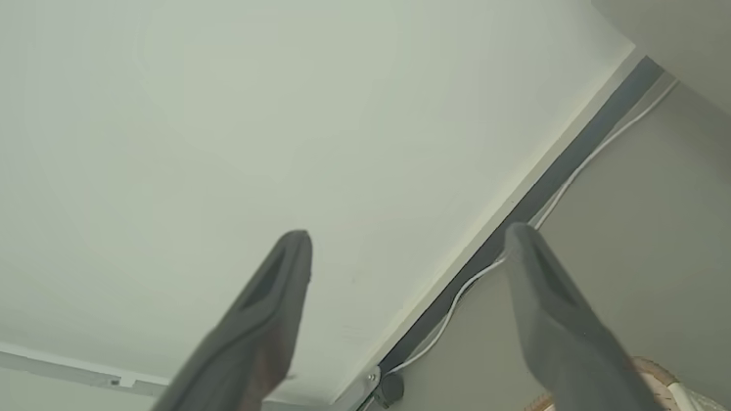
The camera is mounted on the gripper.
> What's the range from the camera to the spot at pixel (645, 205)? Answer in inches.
24.3 in.
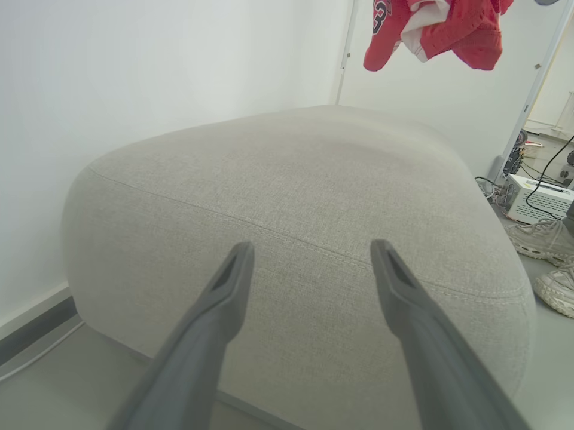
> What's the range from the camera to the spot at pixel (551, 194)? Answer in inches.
41.7 in.
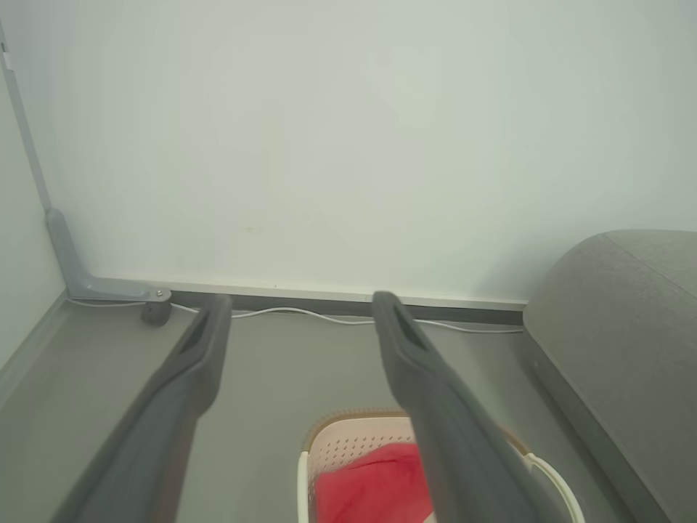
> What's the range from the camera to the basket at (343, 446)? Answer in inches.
18.6 in.
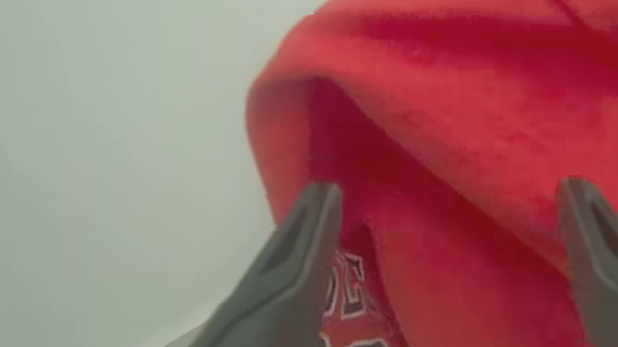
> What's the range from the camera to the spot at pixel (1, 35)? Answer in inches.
20.7 in.
